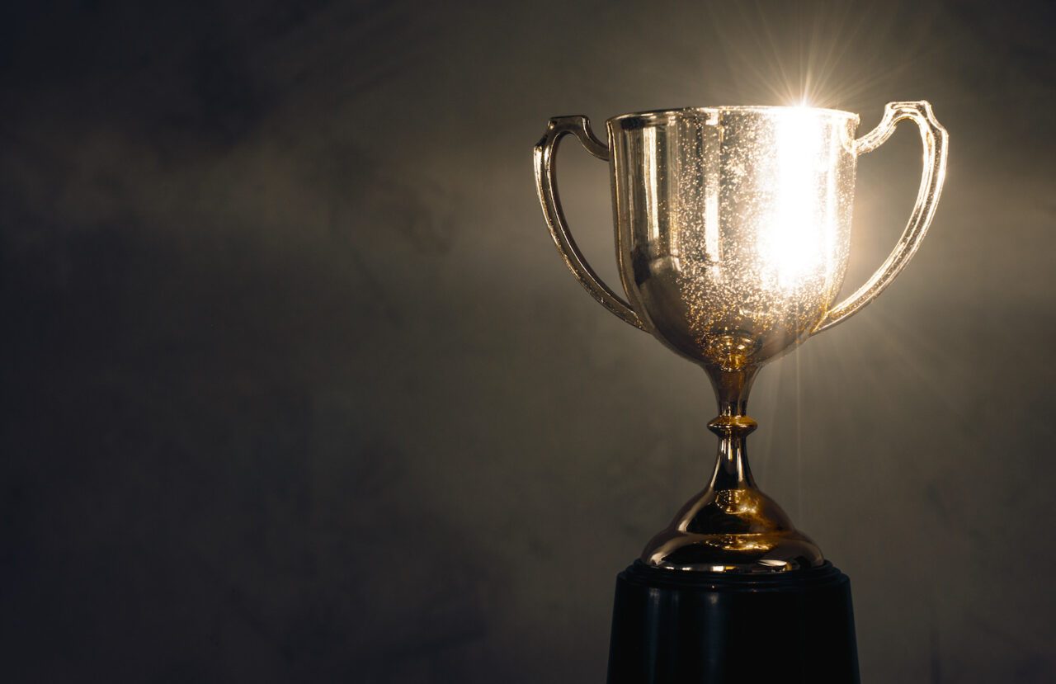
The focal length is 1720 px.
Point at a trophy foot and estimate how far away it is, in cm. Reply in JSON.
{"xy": [732, 535], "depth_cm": 67.5}
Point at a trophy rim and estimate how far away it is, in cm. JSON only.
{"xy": [731, 109], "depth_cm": 66.6}
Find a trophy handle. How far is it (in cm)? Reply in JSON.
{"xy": [919, 212], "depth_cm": 71.2}
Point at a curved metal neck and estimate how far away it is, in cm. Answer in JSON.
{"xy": [732, 427], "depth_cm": 69.9}
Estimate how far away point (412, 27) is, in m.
0.928
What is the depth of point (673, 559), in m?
0.681
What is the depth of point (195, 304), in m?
0.941
